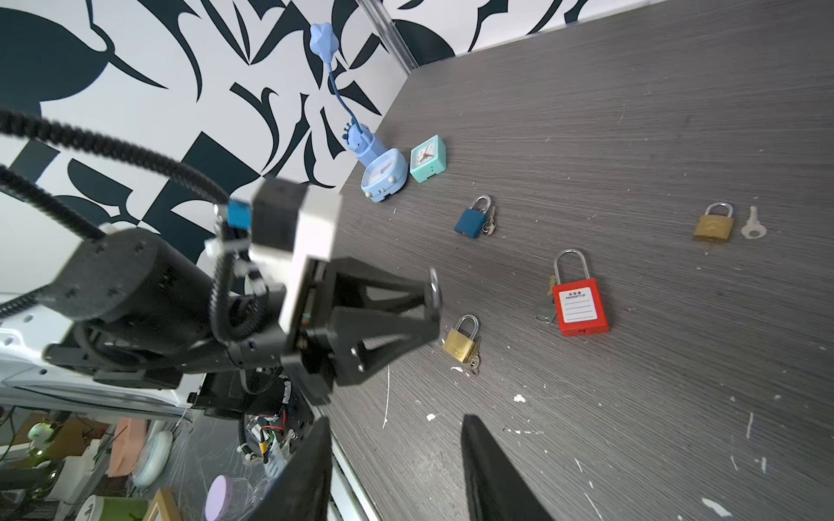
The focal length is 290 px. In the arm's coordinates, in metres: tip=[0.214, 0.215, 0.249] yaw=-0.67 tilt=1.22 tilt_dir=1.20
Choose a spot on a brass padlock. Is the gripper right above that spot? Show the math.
Brass padlock: pixel (461, 343)
Going straight down, the gripper lands at: (573, 470)
Offset right in the image: about -0.081 m
Offset up in the image: about 0.121 m
Image right, in the arm's axes = (cos(yaw), sin(yaw)) = (cos(-0.67), sin(-0.67)) = (0.784, -0.621)
Image up, in the arm's axes = (-sin(yaw), cos(yaw)) = (0.621, 0.784)
Move = offset right * image right + offset up * image up = -0.081 * (0.784, -0.621) + 0.121 * (0.621, 0.784) = (0.012, 0.145) m
Target = tip + move = (0.214, 0.215) + (0.012, 0.145) = (0.226, 0.360) m
Distance to move = sqrt(0.012^2 + 0.145^2) = 0.145 m
Lined up (within 0.02 m)? 0.145 >= 0.02, so no
